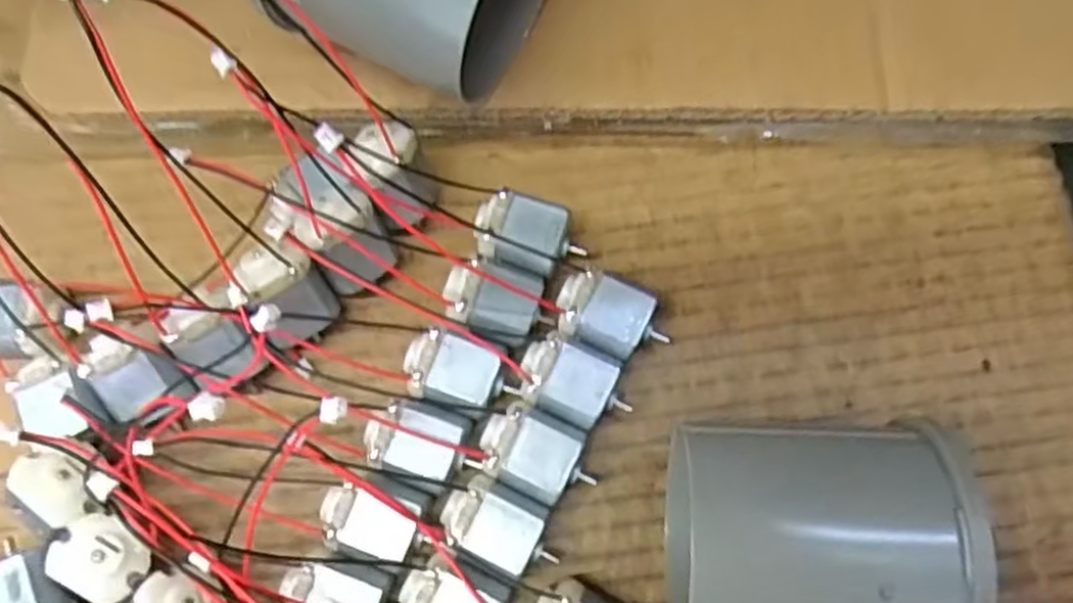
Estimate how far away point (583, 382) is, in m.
0.181
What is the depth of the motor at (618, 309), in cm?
19.4
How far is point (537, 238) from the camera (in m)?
0.190
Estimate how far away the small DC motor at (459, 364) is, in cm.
19.0
